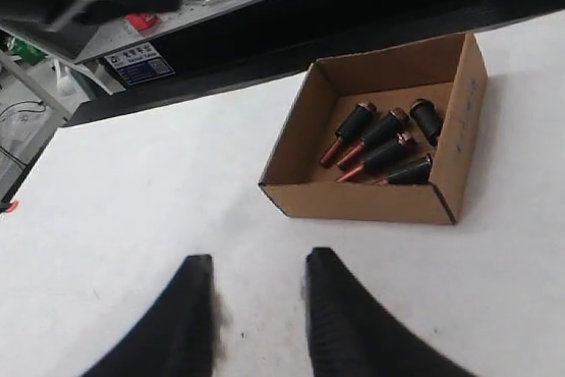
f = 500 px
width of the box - 0.159 m
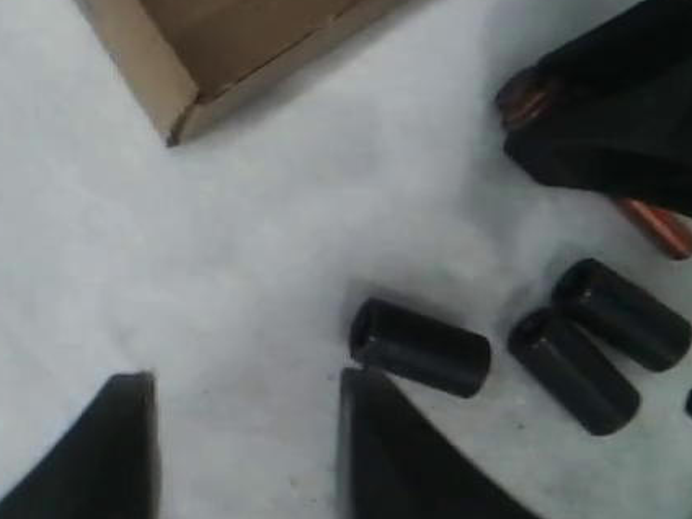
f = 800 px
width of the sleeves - 0.017 m
